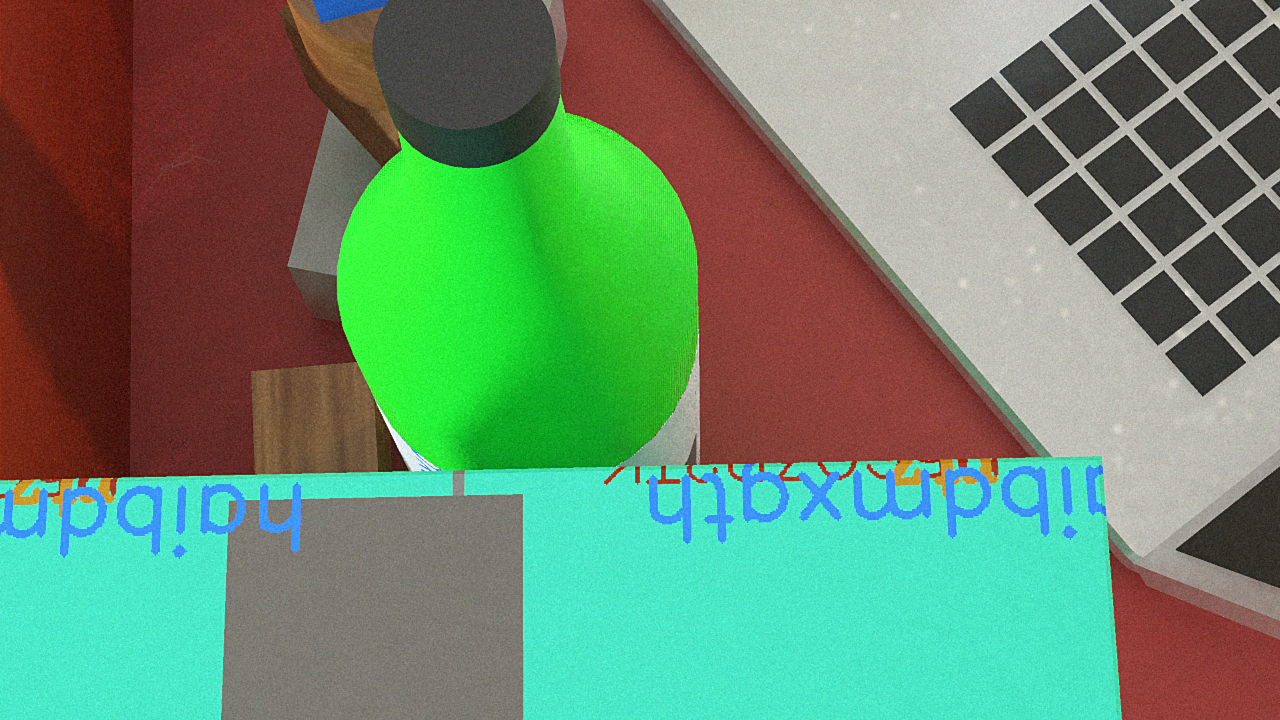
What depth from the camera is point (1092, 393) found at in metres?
0.668

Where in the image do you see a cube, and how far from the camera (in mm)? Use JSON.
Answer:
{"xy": [317, 422], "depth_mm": 649}

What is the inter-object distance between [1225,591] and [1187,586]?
0.057 ft

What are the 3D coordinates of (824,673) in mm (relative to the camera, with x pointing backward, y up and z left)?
(-350, -46, -27)

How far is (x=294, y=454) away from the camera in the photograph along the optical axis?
64.6 centimetres

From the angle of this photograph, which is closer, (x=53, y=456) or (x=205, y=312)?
(x=53, y=456)

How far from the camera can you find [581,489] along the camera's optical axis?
35.9 centimetres

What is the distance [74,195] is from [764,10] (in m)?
0.209

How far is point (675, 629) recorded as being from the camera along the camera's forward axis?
0.353 meters

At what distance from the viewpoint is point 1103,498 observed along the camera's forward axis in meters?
0.357

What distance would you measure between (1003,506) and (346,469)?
0.318 meters

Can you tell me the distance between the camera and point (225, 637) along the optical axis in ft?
1.162

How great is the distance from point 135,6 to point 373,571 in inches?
16.11

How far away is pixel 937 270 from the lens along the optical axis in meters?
0.679

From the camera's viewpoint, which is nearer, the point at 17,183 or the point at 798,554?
the point at 798,554

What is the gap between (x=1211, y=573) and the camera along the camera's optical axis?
2.040ft

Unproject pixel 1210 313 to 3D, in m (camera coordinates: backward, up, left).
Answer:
(-0.674, 0.013, -0.162)

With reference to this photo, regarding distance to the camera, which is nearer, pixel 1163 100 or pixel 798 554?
pixel 798 554
